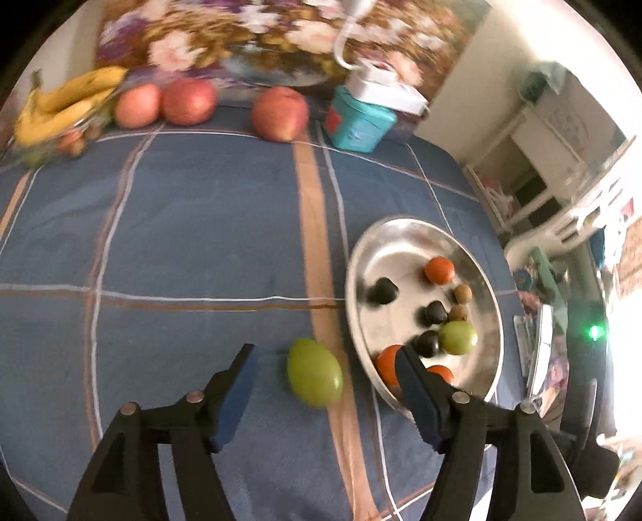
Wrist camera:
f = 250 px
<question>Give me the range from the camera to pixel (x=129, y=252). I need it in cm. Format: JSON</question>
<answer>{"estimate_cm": 16.7}</answer>
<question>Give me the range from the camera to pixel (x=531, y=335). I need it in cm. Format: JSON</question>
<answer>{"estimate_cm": 32.7}</answer>
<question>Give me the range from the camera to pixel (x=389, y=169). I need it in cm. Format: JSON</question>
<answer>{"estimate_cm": 35.3}</answer>
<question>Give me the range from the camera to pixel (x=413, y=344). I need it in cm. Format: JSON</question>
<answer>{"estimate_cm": 24.1}</answer>
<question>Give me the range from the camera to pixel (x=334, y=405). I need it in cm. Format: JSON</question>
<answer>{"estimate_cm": 18.6}</answer>
